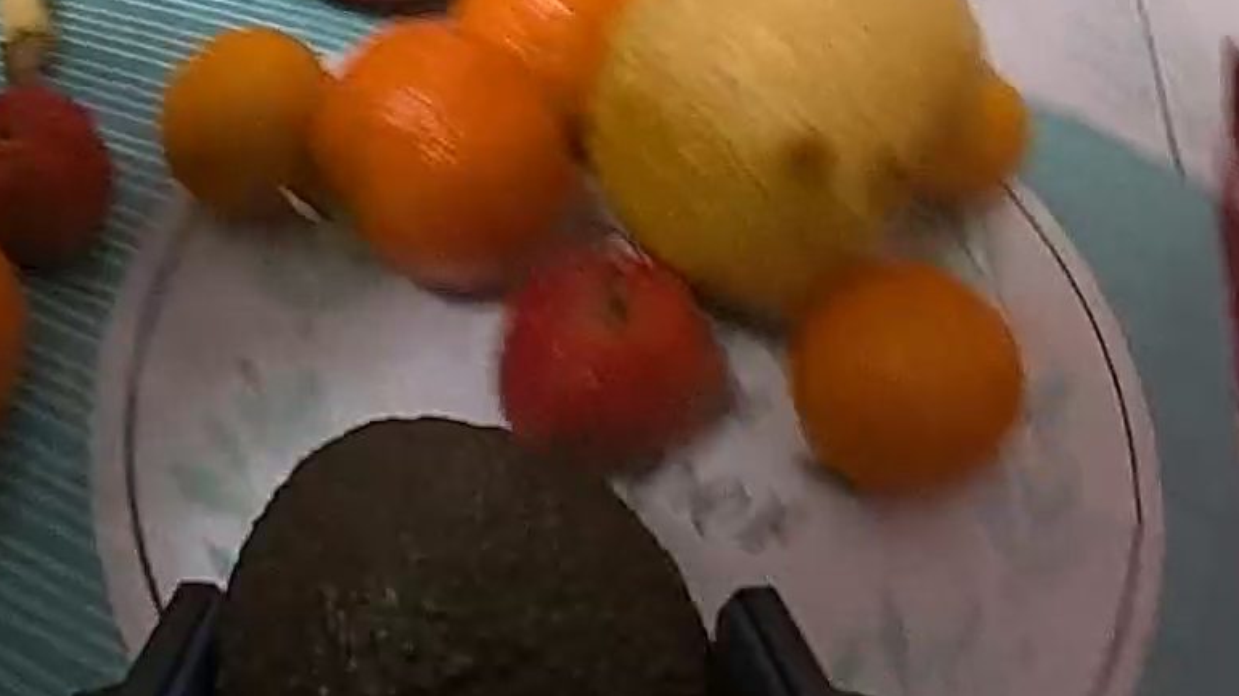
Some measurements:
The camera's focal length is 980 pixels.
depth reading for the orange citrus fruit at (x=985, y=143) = 17.4 cm.
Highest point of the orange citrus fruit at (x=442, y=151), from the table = 3.9 cm.
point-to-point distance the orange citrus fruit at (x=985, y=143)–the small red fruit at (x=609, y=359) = 9.9 cm.
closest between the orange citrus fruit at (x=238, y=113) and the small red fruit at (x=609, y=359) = The small red fruit.
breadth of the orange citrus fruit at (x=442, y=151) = 4.4 cm.
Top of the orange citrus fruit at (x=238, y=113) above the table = 2.9 cm.
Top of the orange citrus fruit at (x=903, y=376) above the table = 3.3 cm.
